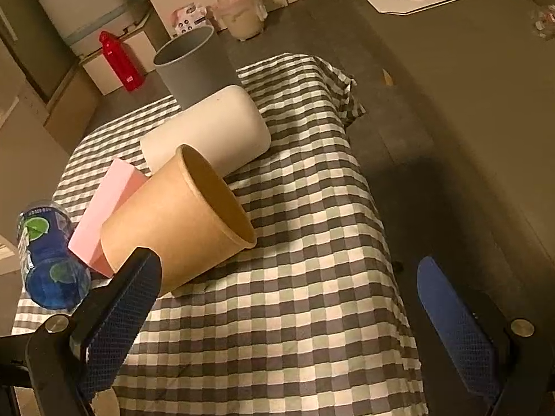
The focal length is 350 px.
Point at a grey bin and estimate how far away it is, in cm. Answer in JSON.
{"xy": [192, 64], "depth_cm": 30.1}
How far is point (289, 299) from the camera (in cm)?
21.6
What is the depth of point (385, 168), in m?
0.895
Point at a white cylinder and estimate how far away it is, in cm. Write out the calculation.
Pixel: (227, 128)
Edges: (186, 109), (224, 175)
Size in pixels = √((224 − 186)² + (175 − 109)²) = 76 px
Real size ≈ 6.5 cm
Depth = focal length × real size / size in pixels = 350 × 6.5 / 76 = 29.9 cm
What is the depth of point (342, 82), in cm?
43.8
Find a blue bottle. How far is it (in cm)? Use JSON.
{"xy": [55, 277], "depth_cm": 23.9}
